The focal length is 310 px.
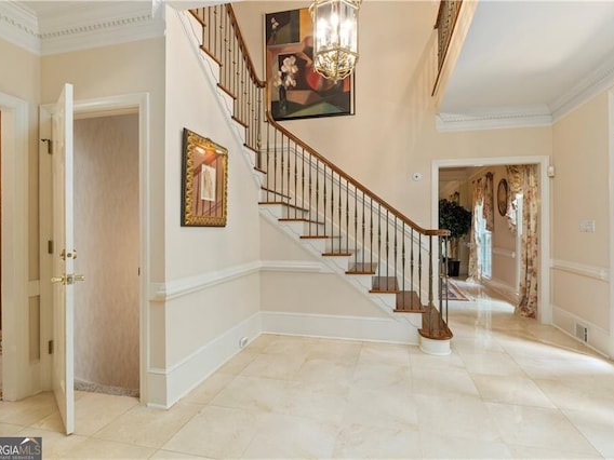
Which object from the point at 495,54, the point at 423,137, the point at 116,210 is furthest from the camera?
the point at 423,137

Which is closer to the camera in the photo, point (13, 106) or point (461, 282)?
point (13, 106)

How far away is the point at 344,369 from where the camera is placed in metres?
2.75

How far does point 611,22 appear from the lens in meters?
2.30

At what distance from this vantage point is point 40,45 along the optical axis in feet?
8.04

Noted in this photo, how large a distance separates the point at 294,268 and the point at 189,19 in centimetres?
258

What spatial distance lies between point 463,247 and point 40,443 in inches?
375

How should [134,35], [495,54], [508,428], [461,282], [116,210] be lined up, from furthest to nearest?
[461,282]
[116,210]
[495,54]
[134,35]
[508,428]

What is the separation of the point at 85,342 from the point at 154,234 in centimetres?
200

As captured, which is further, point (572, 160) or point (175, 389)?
point (572, 160)

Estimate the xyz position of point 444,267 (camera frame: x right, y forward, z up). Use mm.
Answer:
(1624, 3541, -439)

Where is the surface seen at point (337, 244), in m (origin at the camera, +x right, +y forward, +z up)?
(0.45, 4.36, -0.21)

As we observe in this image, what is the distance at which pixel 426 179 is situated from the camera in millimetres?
4329

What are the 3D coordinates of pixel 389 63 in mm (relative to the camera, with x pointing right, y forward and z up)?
(1222, 4466, 2458)

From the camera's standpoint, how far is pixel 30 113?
2.44 meters

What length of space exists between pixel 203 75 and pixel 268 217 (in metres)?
1.66

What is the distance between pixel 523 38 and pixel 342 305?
3.07 meters

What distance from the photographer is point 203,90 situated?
8.99 feet

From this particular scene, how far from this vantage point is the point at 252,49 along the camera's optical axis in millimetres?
5040

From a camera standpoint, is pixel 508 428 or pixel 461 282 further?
pixel 461 282

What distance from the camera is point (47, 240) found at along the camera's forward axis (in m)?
2.50

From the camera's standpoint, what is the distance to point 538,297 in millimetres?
4139

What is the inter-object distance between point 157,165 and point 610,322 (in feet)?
14.1
